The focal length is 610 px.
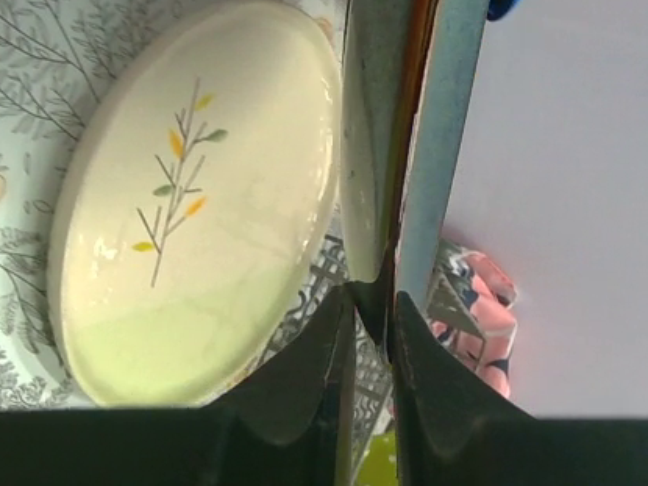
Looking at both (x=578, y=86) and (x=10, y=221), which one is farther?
(x=578, y=86)

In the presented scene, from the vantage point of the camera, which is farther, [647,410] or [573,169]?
[647,410]

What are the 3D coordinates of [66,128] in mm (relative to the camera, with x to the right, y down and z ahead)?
(-89, -40, 218)

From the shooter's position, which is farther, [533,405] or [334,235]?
[533,405]

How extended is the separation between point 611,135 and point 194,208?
1.456 feet

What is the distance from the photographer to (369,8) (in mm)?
139

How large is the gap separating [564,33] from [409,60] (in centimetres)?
45.3

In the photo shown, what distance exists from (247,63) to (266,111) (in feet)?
0.108

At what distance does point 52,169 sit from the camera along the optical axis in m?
0.219

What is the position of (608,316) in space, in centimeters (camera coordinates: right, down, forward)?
(34.9, 9.0, 72.6)

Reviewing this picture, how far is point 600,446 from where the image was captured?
0.031m

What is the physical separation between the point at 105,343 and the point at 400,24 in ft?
0.620

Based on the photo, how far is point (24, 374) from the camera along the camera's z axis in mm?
241

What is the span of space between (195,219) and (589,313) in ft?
1.984

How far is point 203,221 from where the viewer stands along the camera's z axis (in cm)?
29.6

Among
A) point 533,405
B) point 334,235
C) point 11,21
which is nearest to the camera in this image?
point 11,21

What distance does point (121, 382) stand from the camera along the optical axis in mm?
282

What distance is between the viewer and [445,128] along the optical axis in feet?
0.527

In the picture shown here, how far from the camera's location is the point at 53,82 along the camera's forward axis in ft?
0.679

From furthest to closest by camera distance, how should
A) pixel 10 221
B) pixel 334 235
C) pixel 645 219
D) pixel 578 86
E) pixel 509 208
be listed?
pixel 509 208
pixel 645 219
pixel 578 86
pixel 334 235
pixel 10 221

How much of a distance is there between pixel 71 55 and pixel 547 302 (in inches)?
27.00

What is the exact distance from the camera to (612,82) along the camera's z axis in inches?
20.80

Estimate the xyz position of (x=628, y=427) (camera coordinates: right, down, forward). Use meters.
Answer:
(0.016, 0.010, 0.032)
